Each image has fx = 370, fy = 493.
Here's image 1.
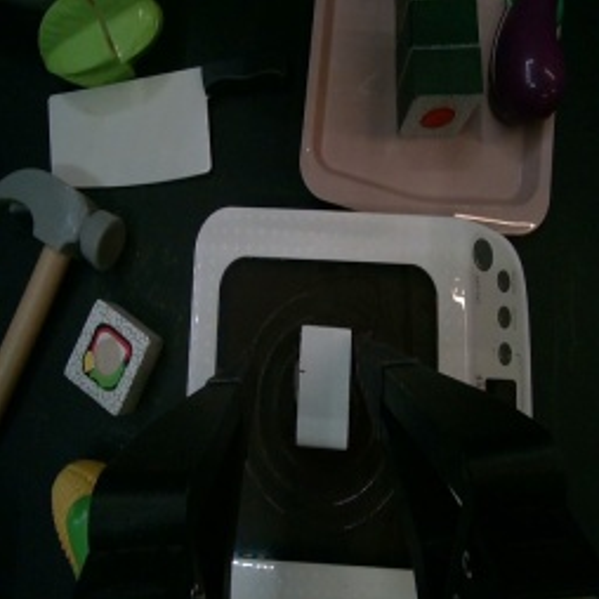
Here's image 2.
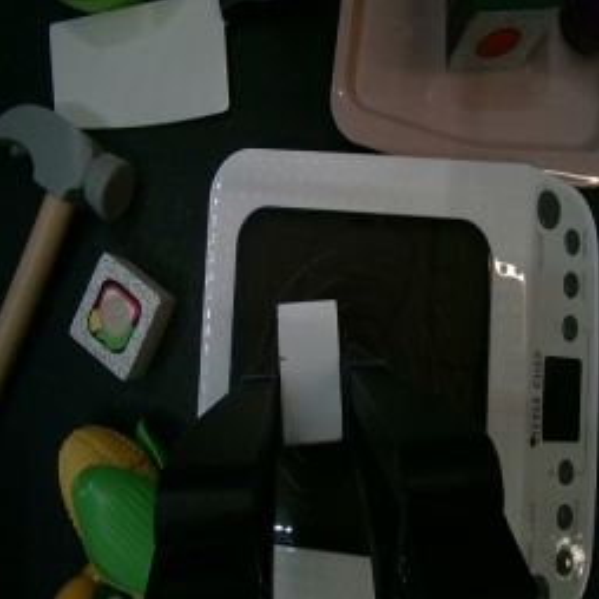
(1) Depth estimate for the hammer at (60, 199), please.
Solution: 189 millimeters
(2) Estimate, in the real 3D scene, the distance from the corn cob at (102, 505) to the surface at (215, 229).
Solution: 101 millimeters
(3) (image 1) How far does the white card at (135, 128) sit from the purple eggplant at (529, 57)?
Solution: 233 millimeters
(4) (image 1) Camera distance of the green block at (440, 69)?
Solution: 197 millimeters
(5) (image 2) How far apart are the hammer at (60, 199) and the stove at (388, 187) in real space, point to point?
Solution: 164 millimeters
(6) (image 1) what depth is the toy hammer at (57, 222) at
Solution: 205 millimeters
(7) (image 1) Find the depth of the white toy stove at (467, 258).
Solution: 185 millimeters
